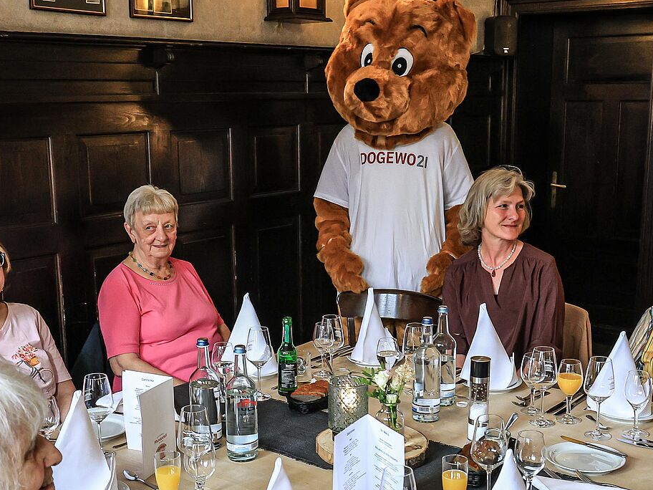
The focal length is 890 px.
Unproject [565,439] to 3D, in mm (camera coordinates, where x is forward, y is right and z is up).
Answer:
(2289, 620, -505)

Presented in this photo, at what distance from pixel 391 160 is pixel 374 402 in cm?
205

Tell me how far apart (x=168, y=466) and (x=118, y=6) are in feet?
8.08

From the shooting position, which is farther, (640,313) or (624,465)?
(640,313)

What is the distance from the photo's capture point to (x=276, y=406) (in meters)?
2.60

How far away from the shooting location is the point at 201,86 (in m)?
4.12

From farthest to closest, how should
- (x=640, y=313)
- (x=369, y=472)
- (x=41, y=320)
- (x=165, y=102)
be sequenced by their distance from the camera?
(x=640, y=313) → (x=165, y=102) → (x=41, y=320) → (x=369, y=472)

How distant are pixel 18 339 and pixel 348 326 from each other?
3.63ft

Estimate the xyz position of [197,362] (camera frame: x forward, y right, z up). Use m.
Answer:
(3.11, -0.45, -0.41)

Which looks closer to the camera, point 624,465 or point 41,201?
point 624,465

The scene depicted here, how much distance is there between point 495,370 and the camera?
8.94 feet

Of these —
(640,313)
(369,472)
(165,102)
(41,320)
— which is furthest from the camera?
(640,313)

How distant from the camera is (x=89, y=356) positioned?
322 centimetres

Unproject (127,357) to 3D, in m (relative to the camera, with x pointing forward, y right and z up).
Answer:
(3.16, -0.71, -0.40)

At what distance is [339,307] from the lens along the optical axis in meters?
3.78

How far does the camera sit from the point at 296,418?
8.19 feet

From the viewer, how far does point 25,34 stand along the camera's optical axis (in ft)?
11.1

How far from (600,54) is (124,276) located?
3888 millimetres

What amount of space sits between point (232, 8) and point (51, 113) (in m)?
1.18

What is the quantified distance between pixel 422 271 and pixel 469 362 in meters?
1.70

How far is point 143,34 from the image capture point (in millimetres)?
3908

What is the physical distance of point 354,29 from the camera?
4.21 metres

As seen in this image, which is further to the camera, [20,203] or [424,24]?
[424,24]
